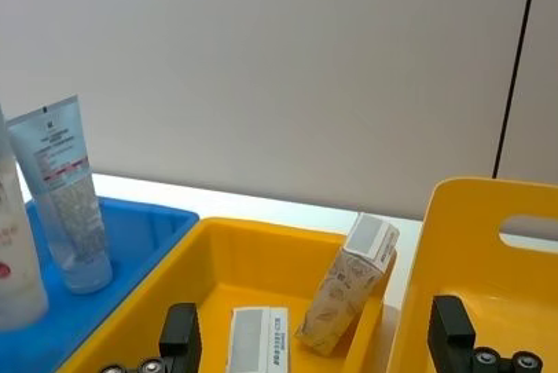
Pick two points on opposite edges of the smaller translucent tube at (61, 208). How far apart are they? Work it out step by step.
True span ≈ 15.9 cm
Edges: (41, 107), (79, 293)
Span in the image = √((79 - 41)² + (293 - 107)²) = 190 px
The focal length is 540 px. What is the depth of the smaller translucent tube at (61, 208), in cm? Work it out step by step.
Distance from the camera = focal length × true span / span in the image = 540 × 15.9 / 190 = 45.2 cm
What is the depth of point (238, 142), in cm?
61.1
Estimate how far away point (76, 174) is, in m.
0.423
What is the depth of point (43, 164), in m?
0.399
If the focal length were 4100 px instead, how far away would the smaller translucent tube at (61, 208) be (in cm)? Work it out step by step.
Distance from the camera = focal length × true span / span in the image = 4100 × 15.9 / 190 = 343.1 cm
